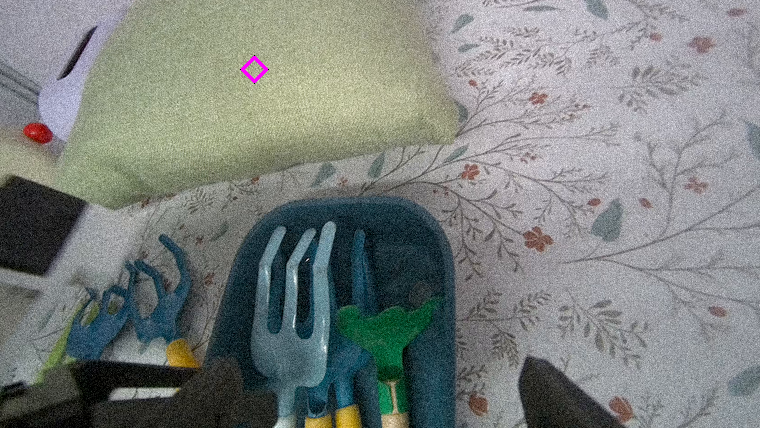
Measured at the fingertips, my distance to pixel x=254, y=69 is 0.229 meters.
